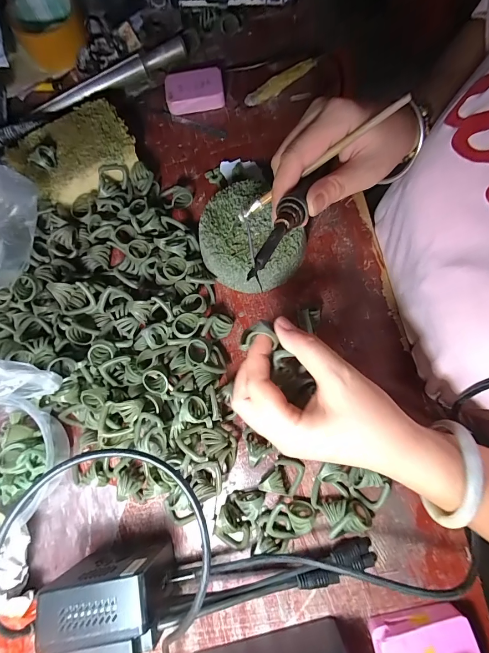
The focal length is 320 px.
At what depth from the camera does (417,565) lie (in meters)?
0.269

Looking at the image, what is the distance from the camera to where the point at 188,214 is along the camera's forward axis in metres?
0.368

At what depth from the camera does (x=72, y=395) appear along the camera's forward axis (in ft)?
0.913

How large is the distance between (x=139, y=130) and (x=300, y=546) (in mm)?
489

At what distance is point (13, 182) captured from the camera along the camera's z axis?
30.3 cm

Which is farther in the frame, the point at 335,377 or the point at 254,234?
the point at 254,234

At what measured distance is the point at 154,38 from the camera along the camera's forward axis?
432 millimetres

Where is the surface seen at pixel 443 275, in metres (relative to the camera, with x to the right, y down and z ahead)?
(0.140, -0.036, 0.223)

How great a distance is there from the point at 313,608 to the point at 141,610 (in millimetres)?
147

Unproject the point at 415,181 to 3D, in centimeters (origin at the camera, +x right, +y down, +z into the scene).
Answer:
(13.2, -11.2, 24.4)

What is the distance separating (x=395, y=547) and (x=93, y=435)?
0.941ft

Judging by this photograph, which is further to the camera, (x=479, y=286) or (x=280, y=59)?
(x=280, y=59)

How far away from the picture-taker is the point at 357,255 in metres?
0.343

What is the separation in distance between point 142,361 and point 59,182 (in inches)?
8.45

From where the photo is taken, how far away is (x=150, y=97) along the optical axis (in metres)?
0.414

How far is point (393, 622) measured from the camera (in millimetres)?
251

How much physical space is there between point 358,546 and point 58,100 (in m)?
0.599

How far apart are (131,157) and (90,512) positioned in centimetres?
36.9

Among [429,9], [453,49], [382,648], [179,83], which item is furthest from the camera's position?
[429,9]

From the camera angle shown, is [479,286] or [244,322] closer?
[479,286]

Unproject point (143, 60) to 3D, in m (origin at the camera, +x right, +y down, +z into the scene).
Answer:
(-0.128, -0.339, 0.404)

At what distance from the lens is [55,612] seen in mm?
215

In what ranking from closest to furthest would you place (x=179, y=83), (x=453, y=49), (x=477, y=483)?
(x=477, y=483), (x=453, y=49), (x=179, y=83)
